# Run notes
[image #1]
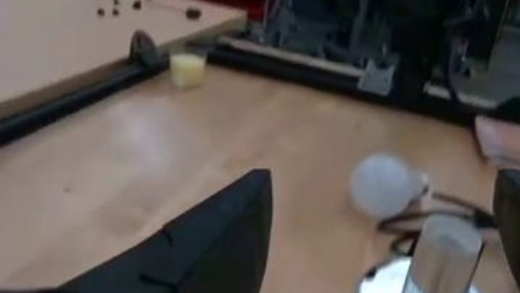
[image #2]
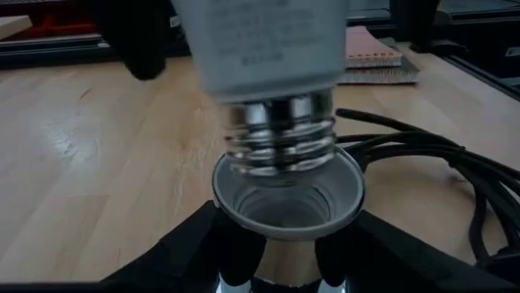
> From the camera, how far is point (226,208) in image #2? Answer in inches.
~3.2 inches
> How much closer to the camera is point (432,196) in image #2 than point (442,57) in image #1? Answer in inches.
19.2 inches
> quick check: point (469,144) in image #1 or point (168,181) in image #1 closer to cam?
point (168,181) in image #1
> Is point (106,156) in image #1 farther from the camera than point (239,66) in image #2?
yes
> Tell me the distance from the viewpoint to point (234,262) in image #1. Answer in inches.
~3.2 inches
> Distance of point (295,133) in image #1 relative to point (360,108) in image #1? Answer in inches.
~6.2 inches
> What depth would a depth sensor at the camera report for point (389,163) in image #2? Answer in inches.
~8.6 inches
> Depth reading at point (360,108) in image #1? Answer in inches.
~27.9 inches
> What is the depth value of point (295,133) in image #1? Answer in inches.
~23.6 inches
